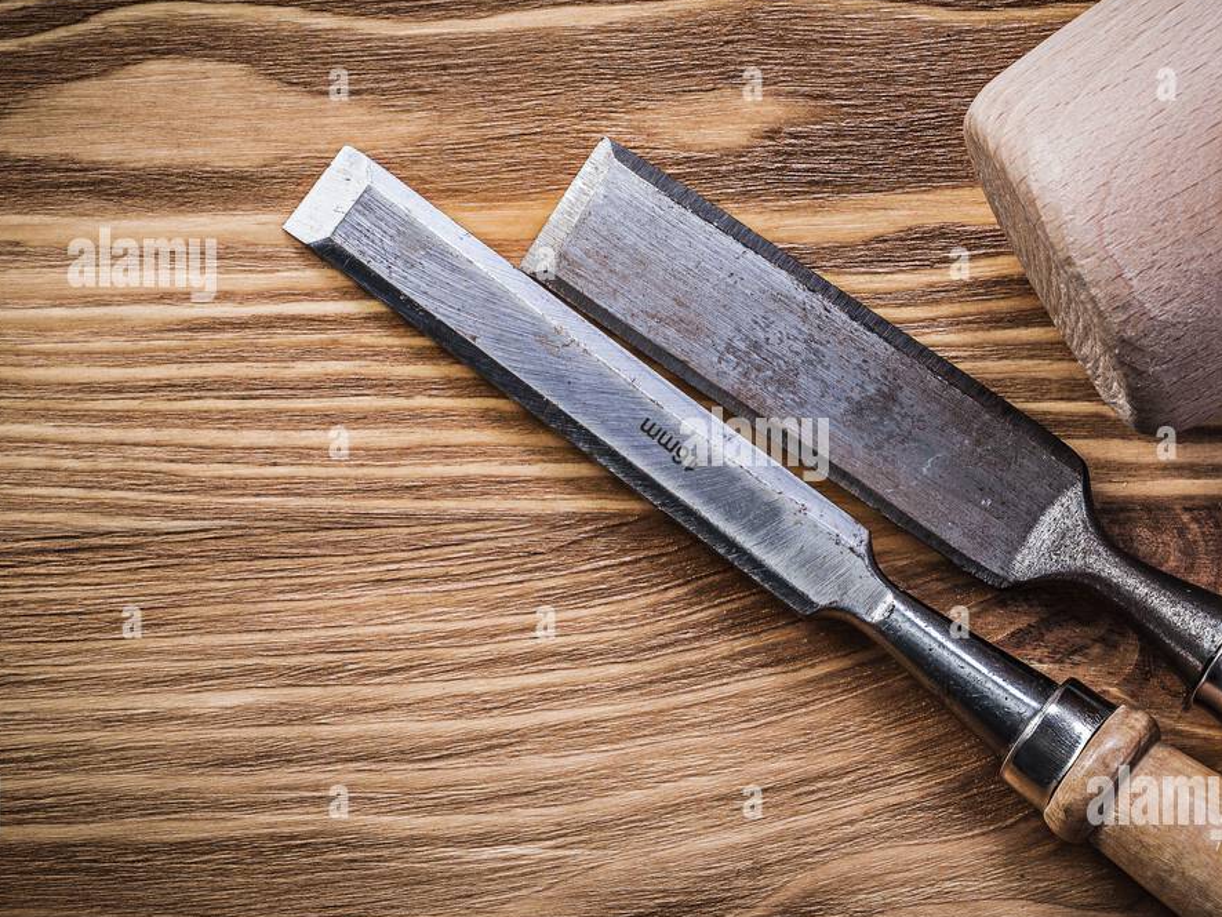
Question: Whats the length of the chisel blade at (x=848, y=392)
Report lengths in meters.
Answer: It's about 0.163 meters long.

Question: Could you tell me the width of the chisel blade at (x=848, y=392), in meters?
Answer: Best guess: 0.032 meters.

